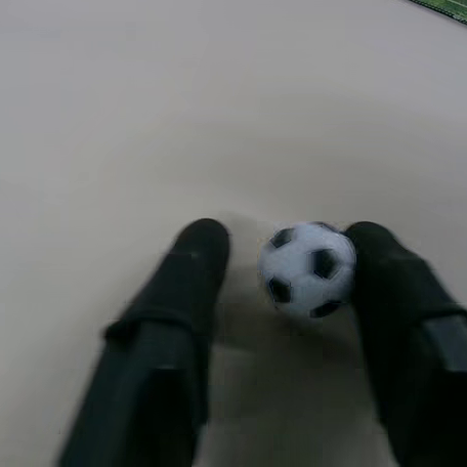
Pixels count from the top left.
What distance separates the soccer ball from the camera, in centimetres? No need to be exact. Maybe 9 centimeters.
gripper aperture needed for the soccer ball, in centimetres? No need to be exact. 2 centimeters, roughly.
